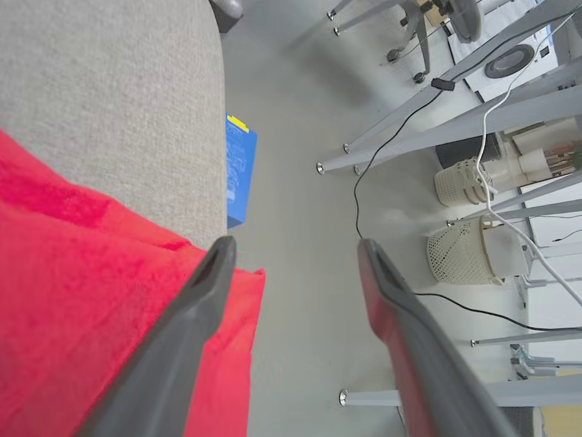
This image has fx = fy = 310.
Estimate how far the surface at [536, 112] lies from the surface at [0, 110] in the physical scene.
[1] 37.6 cm [2] 77.3 cm [3] 18.3 cm
Answer: 2
Give me the depth of the surface at [185, 64].
[1] 17.3 cm [2] 25.3 cm
Answer: 2
The surface at [47, 14] and the surface at [56, 199]: which is further from the camera?
[1] the surface at [47, 14] [2] the surface at [56, 199]
Answer: 1
Estimate, in the real 3D scene, the distance from the surface at [47, 66] to the surface at [47, 14].
[1] 7.3 cm [2] 3.7 cm
Answer: 2
